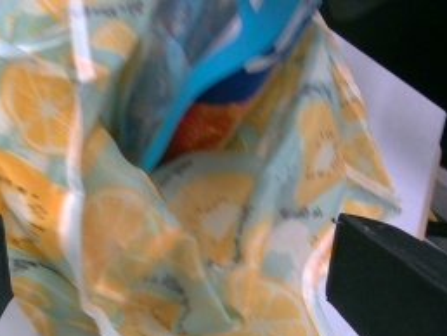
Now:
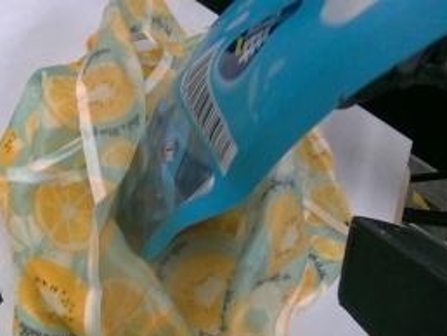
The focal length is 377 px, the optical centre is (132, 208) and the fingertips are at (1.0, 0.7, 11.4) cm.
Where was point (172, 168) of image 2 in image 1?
[182, 40]
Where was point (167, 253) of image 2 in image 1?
[167, 172]
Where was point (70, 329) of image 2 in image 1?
[41, 256]
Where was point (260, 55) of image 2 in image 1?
out of view
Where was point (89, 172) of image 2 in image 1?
[75, 52]
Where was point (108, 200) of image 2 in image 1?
[98, 86]
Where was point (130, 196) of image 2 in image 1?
[126, 108]
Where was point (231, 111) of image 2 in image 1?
out of view
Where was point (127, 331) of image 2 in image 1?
[121, 258]
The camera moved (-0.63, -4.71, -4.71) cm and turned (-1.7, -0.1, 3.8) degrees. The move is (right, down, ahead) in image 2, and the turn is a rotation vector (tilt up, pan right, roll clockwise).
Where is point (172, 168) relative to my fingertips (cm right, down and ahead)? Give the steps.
Same point in image 1: (182, 40)
Lens distortion: small
Without the rotation = (182, 40) rotated by (1.7, 0.1, -3.8) degrees = (172, 23)
Disparity in y = 23 - 168 = -145 px
Pixels from centre = 23 - 208 = -185 px
Depth = (focal length * move down - pixels from centre * move ahead) / disparity = (377 * (-4.71) - (-185) * (-4.71)) / (-145) = (-1775.67 - 871.35) / (-145) = -2647.02 / (-145) = 18.3 cm
Right of the camera = (x - centre x) * depth / focal length = (172 - 132) * 18.3 / 377 = 1.9 cm
Down from the camera = (y - centre y) * depth / focal length = (168 - 208) * 18.3 / 377 = -1.9 cm
Offset = (right, down, depth) - fingertips = (1.9, -1.9, 18.3) - (1.0, 0.7, 11.4) = (0.9, -2.6, 6.9) cm
Would the fingertips close on that exact spot? no
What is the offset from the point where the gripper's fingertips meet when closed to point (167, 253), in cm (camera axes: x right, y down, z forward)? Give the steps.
Same point in image 1: (167, 172)
Lens distortion: small
Without the rotation = (167, 172) rotated by (1.7, 0.1, -3.8) degrees = (165, 158)
Disparity in y = 158 - 253 = -95 px
Pixels from centre = 158 - 208 = -50 px
Depth = (focal length * move down - pixels from centre * move ahead) / disparity = (377 * (-4.71) - (-50) * (-4.71)) / (-95) = (-1775.67 - 235.5) / (-95) = -2011.17 / (-95) = 21.2 cm
Right of the camera = (x - centre x) * depth / focal length = (167 - 132) * 21.2 / 377 = 2.0 cm
Down from the camera = (y - centre y) * depth / focal length = (253 - 208) * 21.2 / 377 = 2.5 cm
Offset = (right, down, depth) - fingertips = (2.0, 2.5, 21.2) - (1.0, 0.7, 11.4) = (1.0, 1.8, 9.8) cm
Would the fingertips close on that exact spot? no
